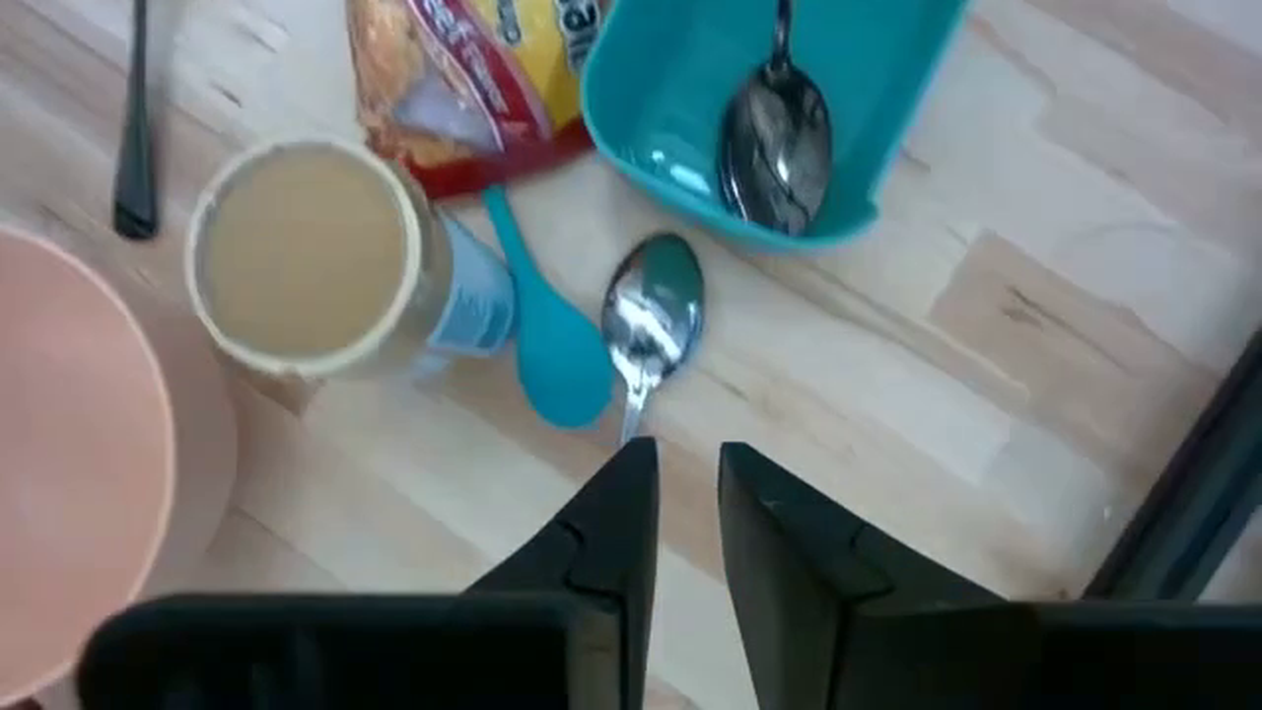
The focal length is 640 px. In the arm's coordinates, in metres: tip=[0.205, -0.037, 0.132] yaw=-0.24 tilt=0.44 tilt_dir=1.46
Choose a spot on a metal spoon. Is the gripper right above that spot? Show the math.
Metal spoon: pixel (655, 296)
Going straight down, the gripper lands at: (681, 433)
Error right in the image ≈ -0.010 m
Error up in the image ≈ 0.054 m
Image right, in the arm's axes = (cos(yaw), sin(yaw)) = (cos(-0.24), sin(-0.24)) = (0.971, -0.238)
Image up, in the arm's axes = (-sin(yaw), cos(yaw)) = (0.238, 0.971)
Move = error right × image right + error up × image up = -0.010 × (0.971, -0.238) + 0.054 × (0.238, 0.971) = (0.003, 0.055) m
Goal = tip + move = (0.205, -0.037) + (0.003, 0.055) = (0.208, 0.018) m
Length of the move = √(0.003² + 0.055²) = 0.055 m
Lined up (within 0.02 m)? 0.055 ≥ 0.02, so no
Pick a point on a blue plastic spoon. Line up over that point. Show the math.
Blue plastic spoon: pixel (562, 354)
Going straight down, the gripper lands at: (681, 433)
Error right in the image ≈ -0.047 m
Error up in the image ≈ 0.031 m
Image right, in the arm's axes = (cos(yaw), sin(yaw)) = (cos(-0.24), sin(-0.24)) = (0.971, -0.238)
Image up, in the arm's axes = (-sin(yaw), cos(yaw)) = (0.238, 0.971)
Move = error right × image right + error up × image up = -0.047 × (0.971, -0.238) + 0.031 × (0.238, 0.971) = (-0.038, 0.041) m
Goal = tip + move = (0.205, -0.037) + (-0.038, 0.041) = (0.167, 0.004) m
Length of the move = √((-0.038)² + 0.041²) = 0.056 m
Already lined up (within 0.02 m)? 0.056 ≥ 0.02, so no
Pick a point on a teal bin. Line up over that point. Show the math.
Teal bin: pixel (681, 48)
Going straight down, the gripper lands at: (681, 433)
Error right in the image ≈ 0.001 m
Error up in the image ≈ 0.155 m
Image right, in the arm's axes = (cos(yaw), sin(yaw)) = (cos(-0.24), sin(-0.24)) = (0.971, -0.238)
Image up, in the arm's axes = (-sin(yaw), cos(yaw)) = (0.238, 0.971)
Move = error right × image right + error up × image up = 0.001 × (0.971, -0.238) + 0.155 × (0.238, 0.971) = (0.038, 0.150) m
Goal = tip + move = (0.205, -0.037) + (0.038, 0.150) = (0.243, 0.113) m
Length of the move = √(0.038² + 0.150²) = 0.155 m
Already lined up (within 0.02 m)? 0.155 ≥ 0.02, so no
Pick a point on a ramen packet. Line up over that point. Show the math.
Ramen packet: pixel (466, 62)
Going straight down, the gripper lands at: (681, 433)
Error right in the image ≈ -0.076 m
Error up in the image ≈ 0.132 m
Image right, in the arm's axes = (cos(yaw), sin(yaw)) = (cos(-0.24), sin(-0.24)) = (0.971, -0.238)
Image up, in the arm's axes = (-sin(yaw), cos(yaw)) = (0.238, 0.971)
Move = error right × image right + error up × image up = -0.076 × (0.971, -0.238) + 0.132 × (0.238, 0.971) = (-0.042, 0.146) m
Goal = tip + move = (0.205, -0.037) + (-0.042, 0.146) = (0.163, 0.109) m
Length of the move = √((-0.042)² + 0.146²) = 0.152 m
Already lined up (within 0.02 m)? 0.152 ≥ 0.02, so no
